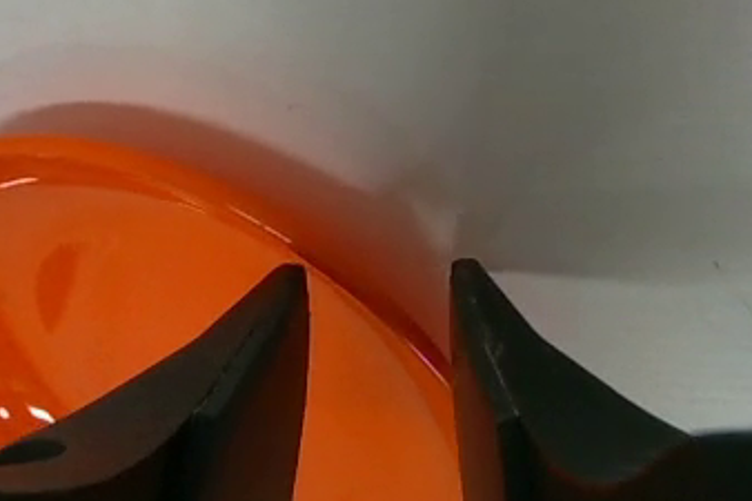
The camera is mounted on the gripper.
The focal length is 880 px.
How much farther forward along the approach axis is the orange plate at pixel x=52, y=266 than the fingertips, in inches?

0.9 inches.

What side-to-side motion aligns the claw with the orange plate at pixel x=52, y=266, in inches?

That's 2.8 inches to the left.

